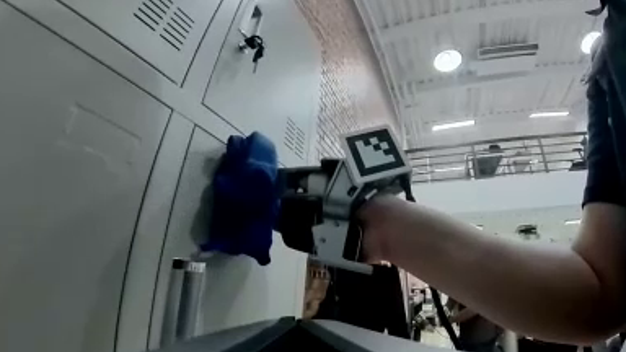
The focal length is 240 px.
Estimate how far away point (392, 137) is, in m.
0.257
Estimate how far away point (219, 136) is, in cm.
29.0
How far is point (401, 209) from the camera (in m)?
0.240
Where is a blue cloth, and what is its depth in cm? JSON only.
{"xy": [246, 186], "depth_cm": 26.0}
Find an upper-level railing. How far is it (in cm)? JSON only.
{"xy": [520, 149], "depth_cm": 431.1}
